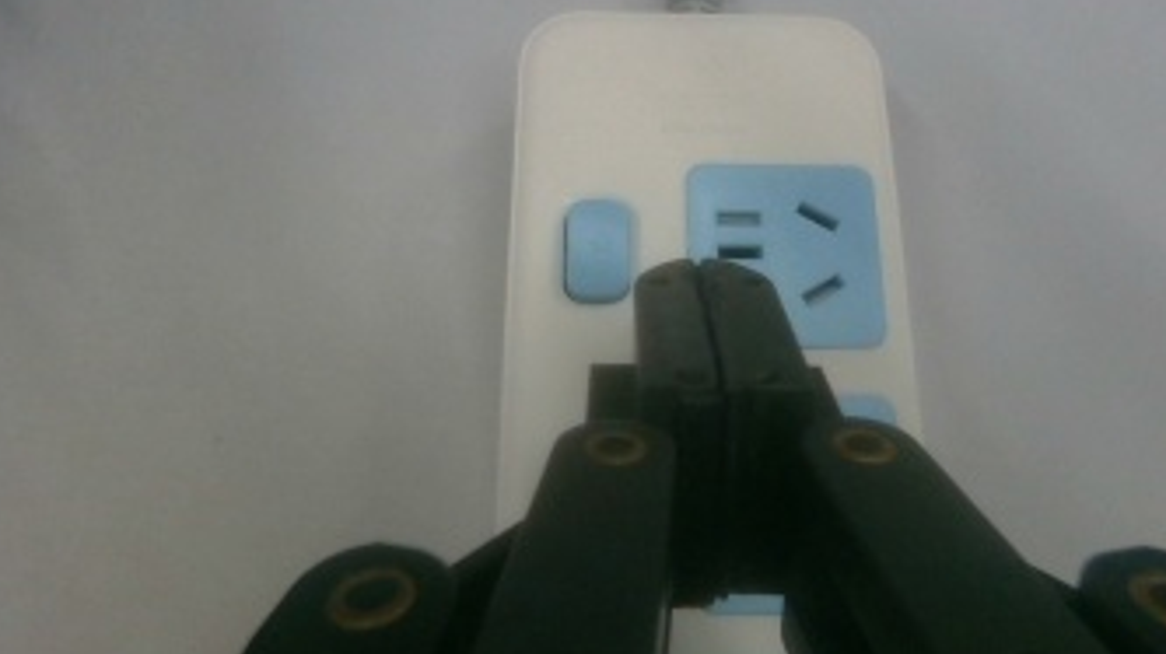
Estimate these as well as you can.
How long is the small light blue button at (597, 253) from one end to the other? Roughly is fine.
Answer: 2 cm.
